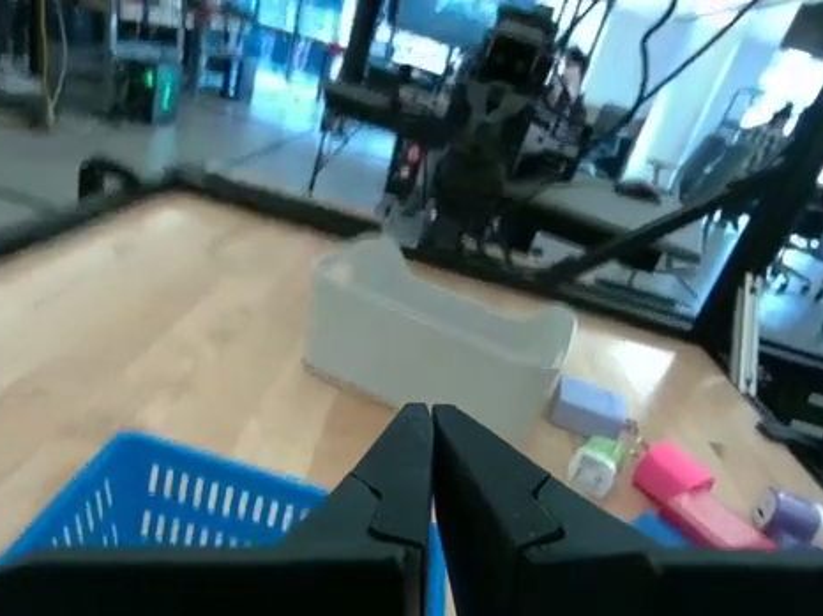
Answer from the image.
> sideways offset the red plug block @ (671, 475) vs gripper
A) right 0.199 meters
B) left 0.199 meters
A
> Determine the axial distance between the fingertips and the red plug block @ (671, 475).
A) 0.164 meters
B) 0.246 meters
B
